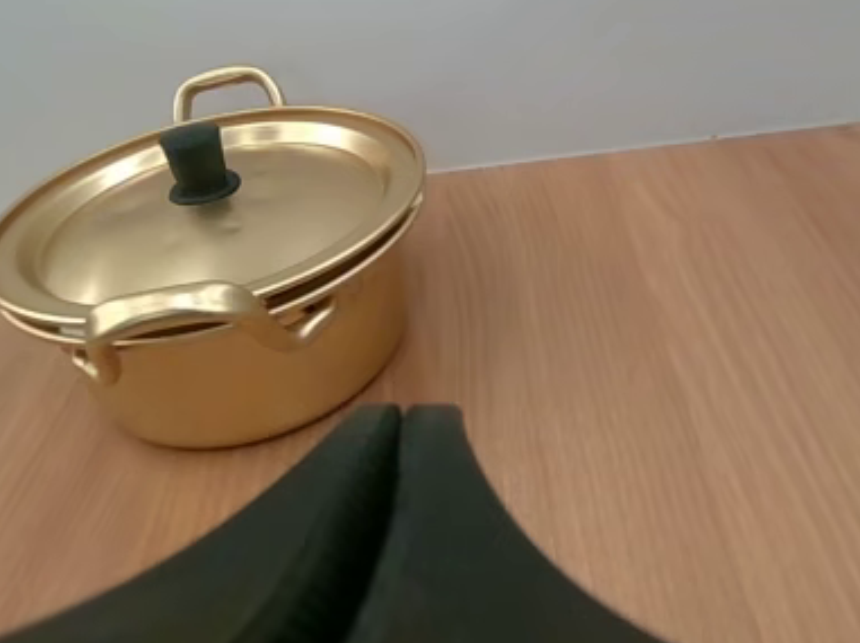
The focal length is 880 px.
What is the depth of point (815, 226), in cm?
40.7
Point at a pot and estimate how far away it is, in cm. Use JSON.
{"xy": [226, 344], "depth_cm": 28.9}
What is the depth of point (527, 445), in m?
0.31
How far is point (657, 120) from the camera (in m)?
0.50
